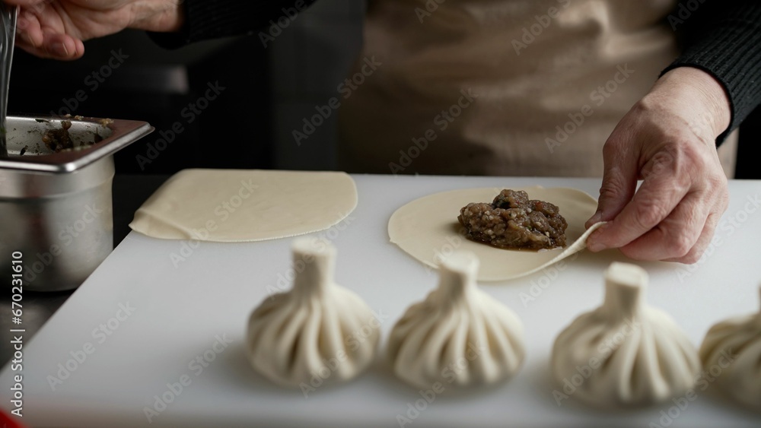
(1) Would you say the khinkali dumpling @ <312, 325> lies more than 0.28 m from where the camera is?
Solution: Yes
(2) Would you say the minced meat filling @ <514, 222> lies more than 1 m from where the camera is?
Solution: No
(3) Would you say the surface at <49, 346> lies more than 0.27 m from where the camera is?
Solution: Yes
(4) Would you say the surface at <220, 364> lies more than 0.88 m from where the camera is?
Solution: No
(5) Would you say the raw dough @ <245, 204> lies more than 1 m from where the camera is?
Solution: No
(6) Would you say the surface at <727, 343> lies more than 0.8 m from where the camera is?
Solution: No
